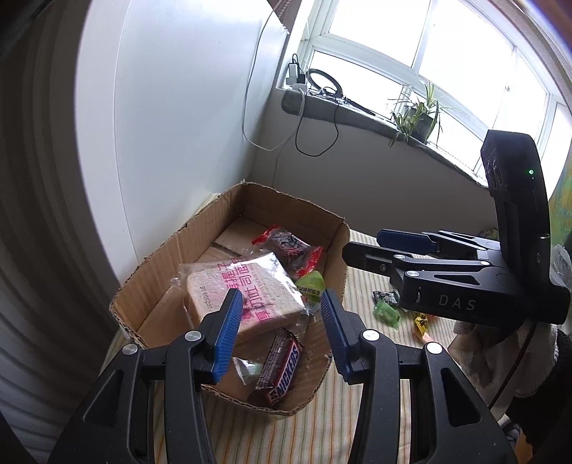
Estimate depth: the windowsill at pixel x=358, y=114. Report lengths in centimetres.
58.9
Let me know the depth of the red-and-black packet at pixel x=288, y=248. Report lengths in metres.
0.270
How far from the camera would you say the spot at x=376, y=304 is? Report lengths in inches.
10.7
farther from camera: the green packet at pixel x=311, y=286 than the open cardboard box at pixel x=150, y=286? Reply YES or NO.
YES
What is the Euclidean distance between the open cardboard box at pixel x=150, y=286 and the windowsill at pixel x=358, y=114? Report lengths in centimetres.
70.1
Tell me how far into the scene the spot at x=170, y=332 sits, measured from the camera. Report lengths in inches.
7.0
